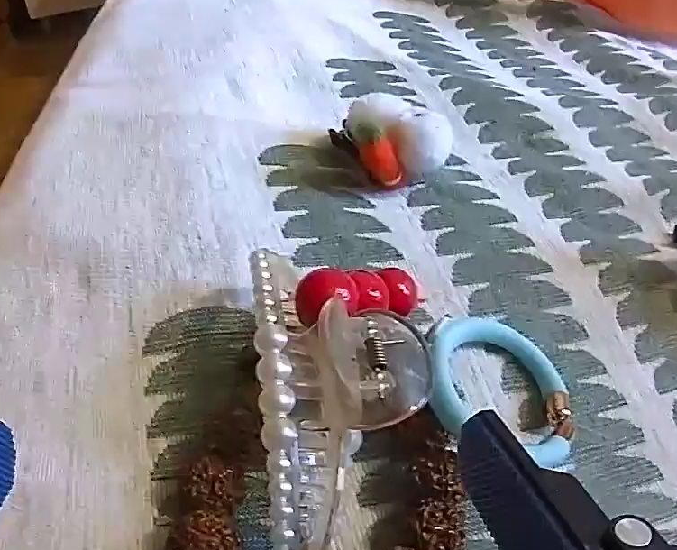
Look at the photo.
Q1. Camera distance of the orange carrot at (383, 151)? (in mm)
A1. 241

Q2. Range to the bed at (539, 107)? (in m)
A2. 0.308

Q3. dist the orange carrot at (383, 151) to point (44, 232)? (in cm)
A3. 17.0

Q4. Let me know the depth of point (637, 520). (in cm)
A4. 7.5

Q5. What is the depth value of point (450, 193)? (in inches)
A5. 10.3

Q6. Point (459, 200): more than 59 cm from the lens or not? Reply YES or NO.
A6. NO.

